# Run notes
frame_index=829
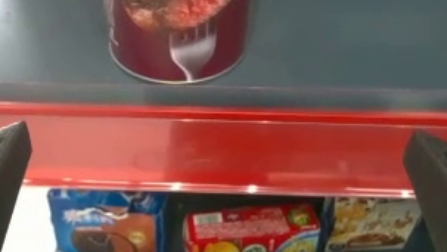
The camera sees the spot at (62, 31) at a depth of 22.0 cm.
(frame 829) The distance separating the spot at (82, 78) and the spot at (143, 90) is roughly 2.7 cm.
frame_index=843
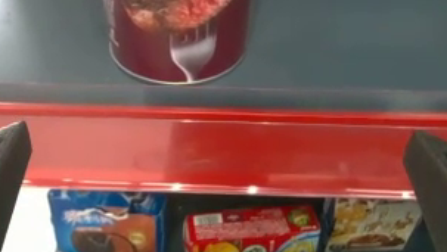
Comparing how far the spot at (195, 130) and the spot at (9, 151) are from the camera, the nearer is the spot at (9, 151).
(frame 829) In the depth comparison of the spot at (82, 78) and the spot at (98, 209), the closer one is the spot at (82, 78).
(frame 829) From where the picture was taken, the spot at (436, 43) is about 22.2 cm away.
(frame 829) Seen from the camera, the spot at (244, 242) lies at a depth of 47.9 cm.
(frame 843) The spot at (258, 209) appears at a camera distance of 49.2 cm.
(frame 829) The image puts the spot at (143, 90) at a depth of 19.2 cm.
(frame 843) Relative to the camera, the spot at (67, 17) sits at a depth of 23.0 cm.
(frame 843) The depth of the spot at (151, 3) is 17.3 cm.
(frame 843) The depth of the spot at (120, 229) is 49.0 cm.
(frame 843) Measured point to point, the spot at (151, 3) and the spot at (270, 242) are 35.9 cm apart.
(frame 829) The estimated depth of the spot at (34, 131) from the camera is 19.1 cm.
